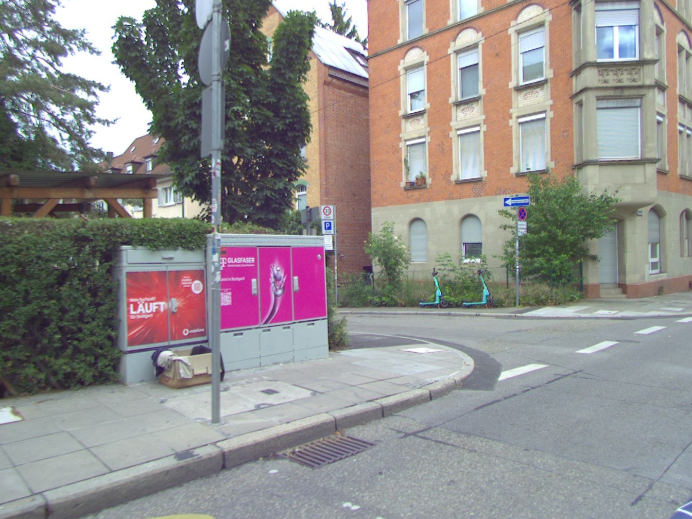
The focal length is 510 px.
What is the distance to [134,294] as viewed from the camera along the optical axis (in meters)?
5.66

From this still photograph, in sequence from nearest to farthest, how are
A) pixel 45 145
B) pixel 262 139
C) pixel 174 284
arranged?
pixel 174 284 → pixel 262 139 → pixel 45 145

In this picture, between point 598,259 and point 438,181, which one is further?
point 438,181

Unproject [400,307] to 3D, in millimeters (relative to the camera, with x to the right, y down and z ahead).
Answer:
(1828, 1589, 18077)

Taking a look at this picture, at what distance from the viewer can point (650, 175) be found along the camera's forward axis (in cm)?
1834

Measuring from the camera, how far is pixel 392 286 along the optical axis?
66.4ft

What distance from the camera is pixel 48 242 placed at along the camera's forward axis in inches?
198

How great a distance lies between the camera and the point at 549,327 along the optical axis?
11966mm

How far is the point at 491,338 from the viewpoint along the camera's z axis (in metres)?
10.8

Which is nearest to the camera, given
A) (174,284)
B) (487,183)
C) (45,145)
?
(174,284)

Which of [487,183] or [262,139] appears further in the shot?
[487,183]

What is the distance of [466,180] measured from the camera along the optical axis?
21.8 meters

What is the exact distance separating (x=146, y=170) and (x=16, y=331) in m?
2.83

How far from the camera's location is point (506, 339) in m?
10.5

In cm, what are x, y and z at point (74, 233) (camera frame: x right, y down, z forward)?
(-308, -29, 548)

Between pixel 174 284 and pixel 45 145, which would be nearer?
pixel 174 284

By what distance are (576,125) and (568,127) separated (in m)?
0.26

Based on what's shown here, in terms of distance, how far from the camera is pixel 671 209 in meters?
21.6

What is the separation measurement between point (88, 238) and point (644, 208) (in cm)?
1902

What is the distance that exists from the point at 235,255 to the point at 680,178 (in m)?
21.9

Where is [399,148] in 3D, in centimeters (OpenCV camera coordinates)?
(240, -488, 2383)

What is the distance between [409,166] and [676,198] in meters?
10.4

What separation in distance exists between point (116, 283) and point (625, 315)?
12.9m
